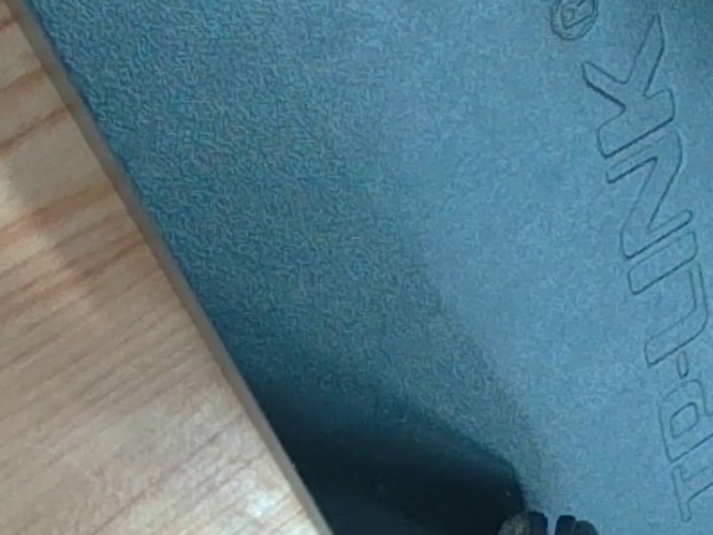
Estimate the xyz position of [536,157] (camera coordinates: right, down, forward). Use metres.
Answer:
(0.019, -0.012, 0.123)

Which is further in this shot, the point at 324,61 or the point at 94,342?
the point at 94,342

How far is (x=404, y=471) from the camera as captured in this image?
5.32 inches

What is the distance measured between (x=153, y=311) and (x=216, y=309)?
26 millimetres

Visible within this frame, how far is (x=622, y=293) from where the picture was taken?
0.449 feet

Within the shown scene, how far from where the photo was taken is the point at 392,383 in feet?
0.422

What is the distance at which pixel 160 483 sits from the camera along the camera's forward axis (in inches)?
5.99

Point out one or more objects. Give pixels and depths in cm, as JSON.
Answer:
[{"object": "flat matte-black switch", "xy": [471, 69], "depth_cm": 11.6}]

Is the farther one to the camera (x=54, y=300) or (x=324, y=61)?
(x=54, y=300)

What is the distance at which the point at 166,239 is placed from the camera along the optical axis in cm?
11.2

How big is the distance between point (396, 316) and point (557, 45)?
32mm

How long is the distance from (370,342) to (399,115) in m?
0.025

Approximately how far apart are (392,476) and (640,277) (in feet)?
0.123

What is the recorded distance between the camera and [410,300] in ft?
0.410

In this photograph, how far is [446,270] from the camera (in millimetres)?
125

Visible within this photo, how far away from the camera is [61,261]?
13.3 centimetres

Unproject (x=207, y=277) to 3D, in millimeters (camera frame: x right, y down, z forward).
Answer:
(-14, 1, 115)
